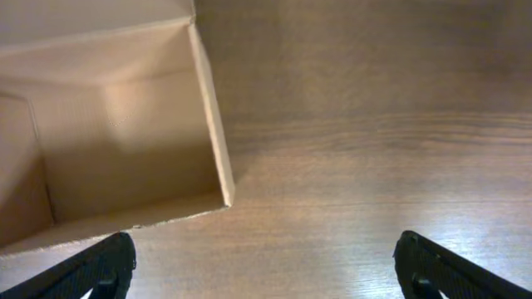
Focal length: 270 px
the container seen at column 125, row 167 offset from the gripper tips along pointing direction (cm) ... 17
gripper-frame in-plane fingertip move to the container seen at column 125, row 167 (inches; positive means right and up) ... [-6, -3]
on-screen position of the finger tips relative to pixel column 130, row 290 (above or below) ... above
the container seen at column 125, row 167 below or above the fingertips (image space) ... above
